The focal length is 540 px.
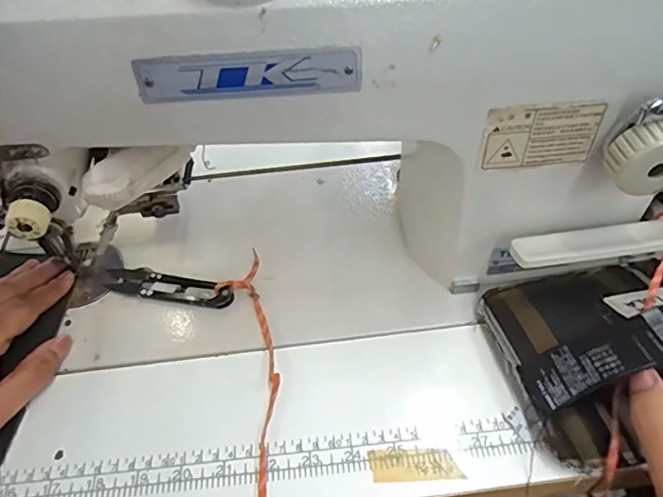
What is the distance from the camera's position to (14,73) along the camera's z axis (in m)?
0.25

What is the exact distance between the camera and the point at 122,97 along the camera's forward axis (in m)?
0.26

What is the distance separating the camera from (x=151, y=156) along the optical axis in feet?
1.02

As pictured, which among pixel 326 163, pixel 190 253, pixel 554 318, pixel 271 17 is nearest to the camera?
pixel 271 17

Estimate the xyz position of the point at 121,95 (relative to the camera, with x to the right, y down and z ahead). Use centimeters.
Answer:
(-10.0, -7.3, 25.6)

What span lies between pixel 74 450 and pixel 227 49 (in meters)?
0.26

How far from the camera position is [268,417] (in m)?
0.33

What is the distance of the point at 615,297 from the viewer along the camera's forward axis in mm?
347

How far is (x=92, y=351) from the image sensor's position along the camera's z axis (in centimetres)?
37.5

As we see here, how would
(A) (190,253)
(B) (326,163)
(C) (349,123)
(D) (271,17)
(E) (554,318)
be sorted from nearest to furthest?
1. (D) (271,17)
2. (C) (349,123)
3. (E) (554,318)
4. (A) (190,253)
5. (B) (326,163)

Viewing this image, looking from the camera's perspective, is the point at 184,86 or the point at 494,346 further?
the point at 494,346

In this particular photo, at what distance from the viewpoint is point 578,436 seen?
31.3cm

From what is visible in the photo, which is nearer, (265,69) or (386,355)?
(265,69)

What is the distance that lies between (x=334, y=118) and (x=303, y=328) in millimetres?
164

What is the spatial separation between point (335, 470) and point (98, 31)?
26.1cm

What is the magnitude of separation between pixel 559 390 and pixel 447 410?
6.7cm

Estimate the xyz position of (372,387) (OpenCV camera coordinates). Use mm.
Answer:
(27, 90, 347)

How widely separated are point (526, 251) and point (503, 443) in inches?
4.54

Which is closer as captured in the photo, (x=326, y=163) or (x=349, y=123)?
(x=349, y=123)

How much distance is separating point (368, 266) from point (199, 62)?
21.3 cm

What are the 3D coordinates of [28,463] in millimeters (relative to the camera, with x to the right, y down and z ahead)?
(-182, 129, 326)

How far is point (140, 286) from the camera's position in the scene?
407mm

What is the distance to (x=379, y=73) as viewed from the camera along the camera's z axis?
0.26 metres
